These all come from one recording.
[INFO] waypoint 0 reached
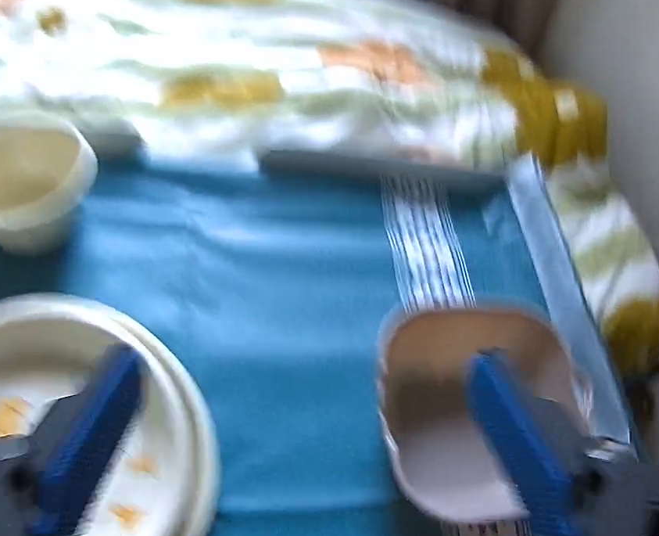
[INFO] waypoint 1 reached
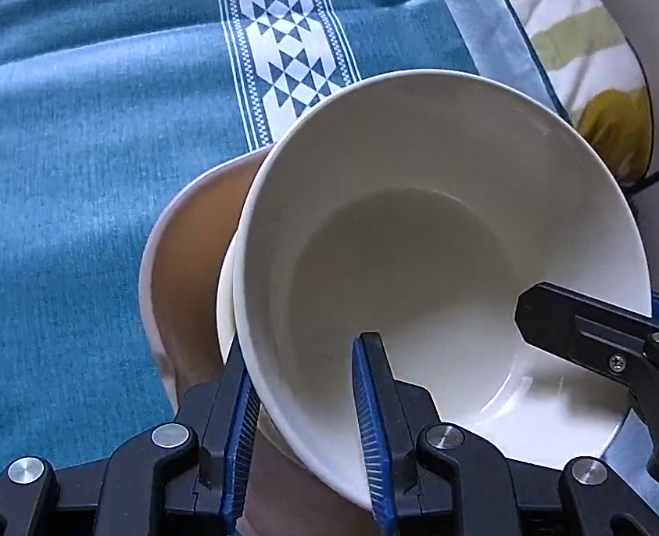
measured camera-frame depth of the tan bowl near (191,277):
12.5 centimeters
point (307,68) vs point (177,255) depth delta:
9.8 centimeters
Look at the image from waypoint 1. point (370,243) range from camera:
13.1 centimeters
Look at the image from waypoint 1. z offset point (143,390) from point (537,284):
3.9 centimeters
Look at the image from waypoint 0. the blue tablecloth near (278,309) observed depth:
32.5 centimeters
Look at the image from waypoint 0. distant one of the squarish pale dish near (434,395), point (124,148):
point (124,148)
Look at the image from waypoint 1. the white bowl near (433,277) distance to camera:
13.7 centimeters
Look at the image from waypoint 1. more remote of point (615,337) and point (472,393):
point (472,393)
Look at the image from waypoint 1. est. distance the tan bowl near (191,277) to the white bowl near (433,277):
6.8 centimeters
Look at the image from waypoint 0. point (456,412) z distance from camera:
30.0 centimeters
